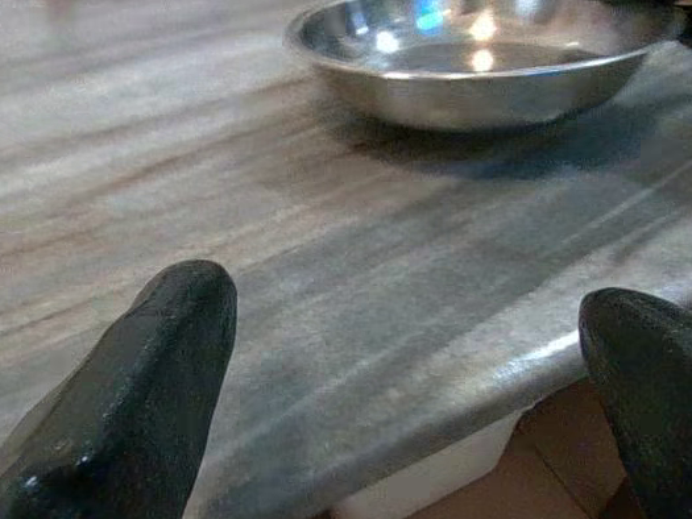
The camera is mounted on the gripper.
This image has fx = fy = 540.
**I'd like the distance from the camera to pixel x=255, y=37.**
34.1 centimeters

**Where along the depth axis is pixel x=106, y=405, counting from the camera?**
6.2 centimeters

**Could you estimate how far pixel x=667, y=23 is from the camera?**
20.7 centimeters

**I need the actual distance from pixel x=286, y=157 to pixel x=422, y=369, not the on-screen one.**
11.7 centimeters

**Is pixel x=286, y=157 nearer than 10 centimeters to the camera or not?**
No

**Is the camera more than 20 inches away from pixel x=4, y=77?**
No

